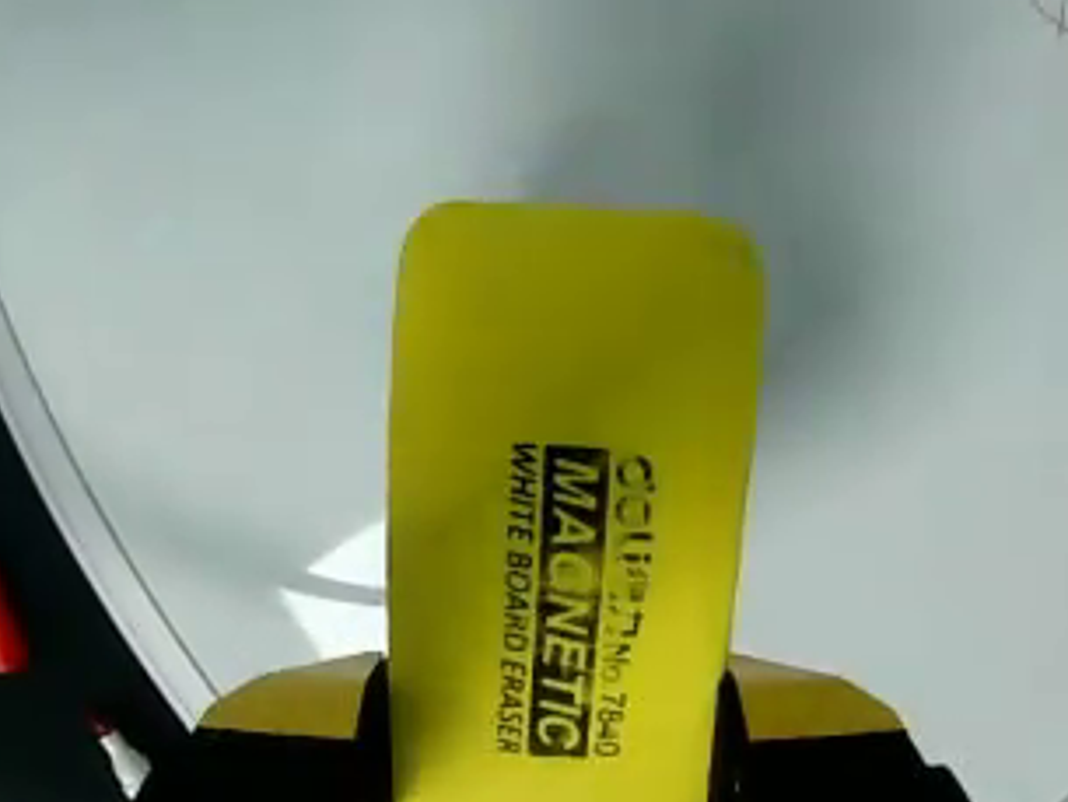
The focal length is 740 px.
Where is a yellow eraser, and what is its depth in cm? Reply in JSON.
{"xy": [576, 344], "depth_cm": 9.0}
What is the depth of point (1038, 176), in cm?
18.1
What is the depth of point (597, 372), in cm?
9.0
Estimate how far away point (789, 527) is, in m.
0.182
